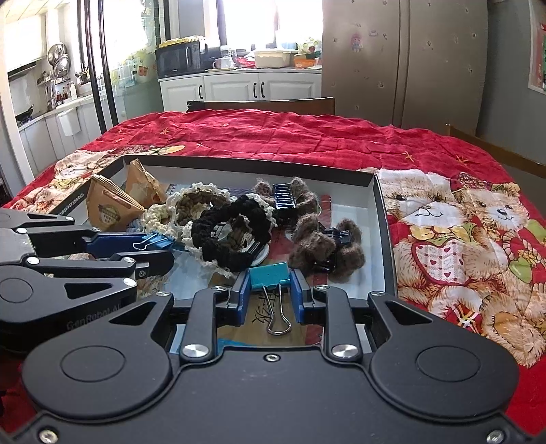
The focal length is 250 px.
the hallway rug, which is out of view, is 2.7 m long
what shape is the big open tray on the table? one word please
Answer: rectangular
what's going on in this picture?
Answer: a black robot gripper is holding a teal binder clip over a black-rimmed tray of hair accessories and other small items, on a table with a red patterned cloth in a kitchen area.
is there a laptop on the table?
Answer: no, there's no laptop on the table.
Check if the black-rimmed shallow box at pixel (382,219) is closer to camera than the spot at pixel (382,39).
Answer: Yes
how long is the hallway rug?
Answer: the hallway rug is 2.7 m long.
